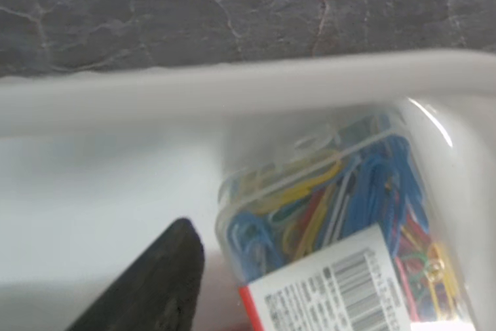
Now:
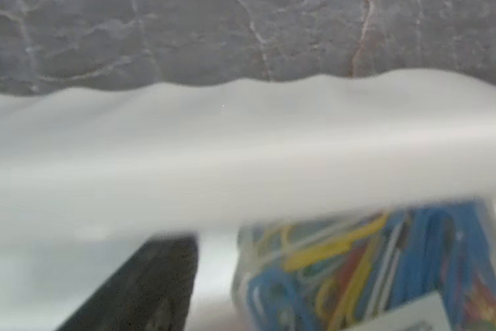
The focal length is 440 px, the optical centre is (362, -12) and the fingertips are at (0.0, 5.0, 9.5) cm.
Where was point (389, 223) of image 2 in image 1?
[340, 174]
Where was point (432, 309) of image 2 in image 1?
[374, 238]
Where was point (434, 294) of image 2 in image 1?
[375, 226]
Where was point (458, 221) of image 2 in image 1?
[396, 171]
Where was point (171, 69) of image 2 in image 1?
[162, 60]
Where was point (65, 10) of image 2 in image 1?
[75, 12]
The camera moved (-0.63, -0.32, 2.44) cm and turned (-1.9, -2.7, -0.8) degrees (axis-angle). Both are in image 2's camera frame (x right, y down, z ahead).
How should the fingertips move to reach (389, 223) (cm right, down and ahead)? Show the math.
Match in image 1: (340, 174)
Lens distortion: small
Without the rotation = (340, 174) rotated by (1.9, 2.7, 0.8) degrees = (358, 157)
Disparity in y = 157 - 223 = -66 px
Pixels from centre = 157 - (-12) = 169 px
Depth = (focal length * move down - pixels from centre * move ahead) / disparity = (440 * (-0.32) - 169 * 2.44) / (-66) = (-140.8 - 412.36) / (-66) = -553.16 / (-66) = 8.4 cm
Right of the camera ~ 0.5 cm
Down from the camera ~ 4.2 cm
From the fingertips = (right, down, depth) - fingertips = (0.5, 4.2, 8.4) - (0.0, 5.0, 9.5) = (0.5, -0.8, -1.1) cm
If I closed now, would that point be between the fingertips? maybe
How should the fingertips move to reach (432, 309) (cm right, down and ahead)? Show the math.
Match in image 1: (374, 238)
Lens distortion: small
Without the rotation = (374, 238) rotated by (1.9, 2.7, 0.8) degrees = (391, 220)
Disparity in y = 220 - 309 = -89 px
Pixels from centre = 220 - (-12) = 232 px
Depth = (focal length * move down - pixels from centre * move ahead) / disparity = (440 * (-0.32) - 232 * 2.44) / (-89) = (-140.8 - 566.08) / (-89) = -706.88 / (-89) = 7.9 cm
Right of the camera ~ 1.3 cm
Down from the camera ~ 5.4 cm
From the fingertips = (right, down, depth) - fingertips = (1.3, 5.4, 7.9) - (0.0, 5.0, 9.5) = (1.3, 0.4, -1.6) cm
If I closed now, would that point be between the fingertips? yes
